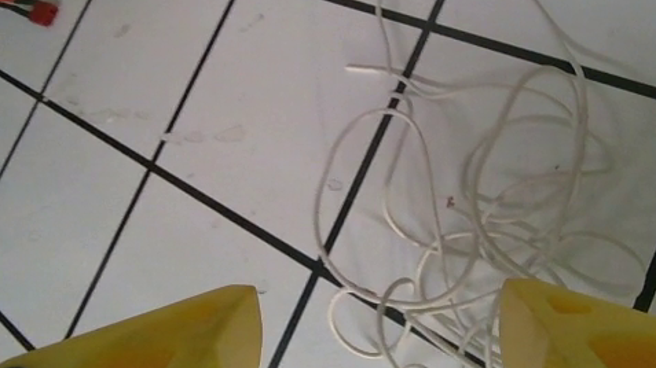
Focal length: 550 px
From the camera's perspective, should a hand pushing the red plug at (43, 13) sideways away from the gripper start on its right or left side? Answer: right
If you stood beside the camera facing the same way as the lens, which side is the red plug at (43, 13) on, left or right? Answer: left
